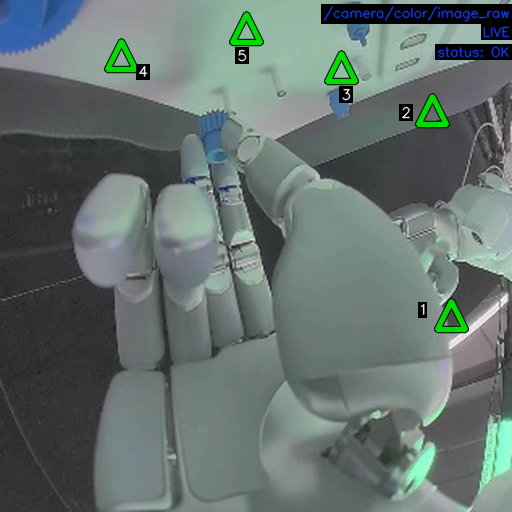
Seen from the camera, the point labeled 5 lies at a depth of 3.7in.
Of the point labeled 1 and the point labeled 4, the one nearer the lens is the point labeled 4.
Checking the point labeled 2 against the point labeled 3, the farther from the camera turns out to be the point labeled 2.
